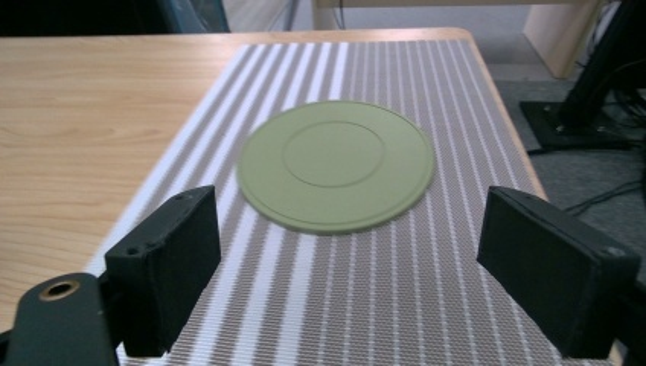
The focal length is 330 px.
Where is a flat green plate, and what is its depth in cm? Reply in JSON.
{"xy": [335, 166], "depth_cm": 26.3}
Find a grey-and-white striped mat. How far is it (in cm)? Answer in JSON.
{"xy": [358, 292], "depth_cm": 19.3}
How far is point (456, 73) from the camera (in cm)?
36.4
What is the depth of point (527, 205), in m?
0.083
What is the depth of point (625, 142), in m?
1.186
